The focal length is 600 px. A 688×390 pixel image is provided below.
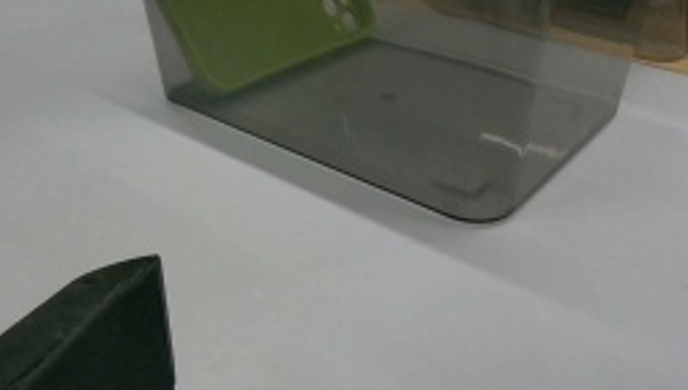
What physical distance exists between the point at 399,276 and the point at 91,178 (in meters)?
0.158

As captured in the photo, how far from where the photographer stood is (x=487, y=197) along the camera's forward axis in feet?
0.800

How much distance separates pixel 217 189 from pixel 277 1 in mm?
87

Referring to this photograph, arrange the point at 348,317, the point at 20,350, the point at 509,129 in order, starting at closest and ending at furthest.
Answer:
the point at 20,350 < the point at 348,317 < the point at 509,129

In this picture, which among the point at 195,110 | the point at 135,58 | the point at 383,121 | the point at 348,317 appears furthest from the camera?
the point at 135,58

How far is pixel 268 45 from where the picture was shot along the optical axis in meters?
0.278

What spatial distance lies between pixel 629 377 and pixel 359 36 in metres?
0.159

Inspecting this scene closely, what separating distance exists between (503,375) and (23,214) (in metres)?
0.211

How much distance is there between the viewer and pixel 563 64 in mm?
238

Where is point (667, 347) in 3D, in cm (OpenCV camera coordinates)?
(10.9, 5.1, 18.8)

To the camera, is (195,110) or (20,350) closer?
(20,350)

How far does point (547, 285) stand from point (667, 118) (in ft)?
0.587

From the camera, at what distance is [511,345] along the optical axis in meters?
0.192

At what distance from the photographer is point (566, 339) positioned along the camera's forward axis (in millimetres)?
193

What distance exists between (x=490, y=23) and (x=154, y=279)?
0.162 meters

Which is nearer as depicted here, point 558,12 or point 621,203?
point 558,12

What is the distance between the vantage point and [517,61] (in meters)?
0.215

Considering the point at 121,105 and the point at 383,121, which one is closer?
the point at 383,121

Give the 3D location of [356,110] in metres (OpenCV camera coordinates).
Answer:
(0.006, -0.036, 0.260)

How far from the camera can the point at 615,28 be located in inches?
10.75

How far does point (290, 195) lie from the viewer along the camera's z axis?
0.896ft

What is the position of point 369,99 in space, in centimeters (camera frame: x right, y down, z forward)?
(1.1, -4.0, 25.1)

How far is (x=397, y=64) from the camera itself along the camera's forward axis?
234mm
